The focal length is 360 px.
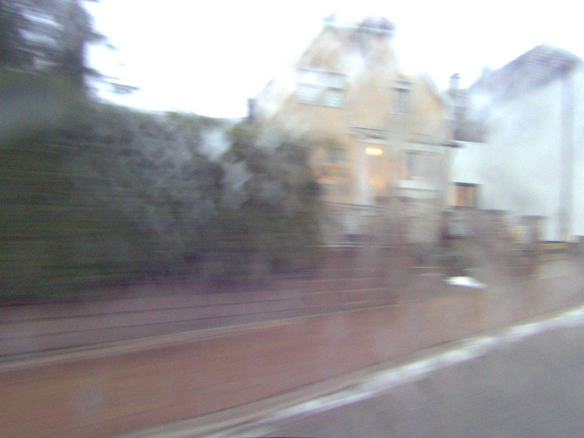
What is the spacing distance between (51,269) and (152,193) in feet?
3.66

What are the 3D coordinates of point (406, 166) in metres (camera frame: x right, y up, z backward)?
(4.37, 1.94, -13.95)

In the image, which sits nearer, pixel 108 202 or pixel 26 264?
pixel 26 264

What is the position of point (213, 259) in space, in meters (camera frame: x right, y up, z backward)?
(-0.89, -0.44, -4.05)

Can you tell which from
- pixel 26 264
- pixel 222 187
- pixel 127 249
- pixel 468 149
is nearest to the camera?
pixel 26 264

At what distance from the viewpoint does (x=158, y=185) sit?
12.1 feet

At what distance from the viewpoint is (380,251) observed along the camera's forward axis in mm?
5979

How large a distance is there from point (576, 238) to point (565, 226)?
44cm

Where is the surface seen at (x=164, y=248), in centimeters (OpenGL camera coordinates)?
(-132, -30, -369)

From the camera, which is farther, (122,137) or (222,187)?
(222,187)

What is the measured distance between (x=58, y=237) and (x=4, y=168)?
682 mm

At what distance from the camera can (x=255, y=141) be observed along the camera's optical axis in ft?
14.7

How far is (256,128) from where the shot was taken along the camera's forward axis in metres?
4.70

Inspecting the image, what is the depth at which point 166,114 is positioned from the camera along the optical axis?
4144 millimetres

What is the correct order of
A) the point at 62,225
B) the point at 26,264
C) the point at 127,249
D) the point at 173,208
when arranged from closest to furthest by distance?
1. the point at 26,264
2. the point at 62,225
3. the point at 127,249
4. the point at 173,208

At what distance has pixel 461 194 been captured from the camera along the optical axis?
1439cm

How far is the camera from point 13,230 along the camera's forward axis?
9.80 ft

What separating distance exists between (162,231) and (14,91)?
1.70m

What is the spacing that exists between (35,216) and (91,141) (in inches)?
31.5

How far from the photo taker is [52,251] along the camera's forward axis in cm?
315

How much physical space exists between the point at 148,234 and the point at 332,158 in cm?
278

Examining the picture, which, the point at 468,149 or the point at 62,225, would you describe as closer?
the point at 62,225

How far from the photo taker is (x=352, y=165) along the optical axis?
43.0ft
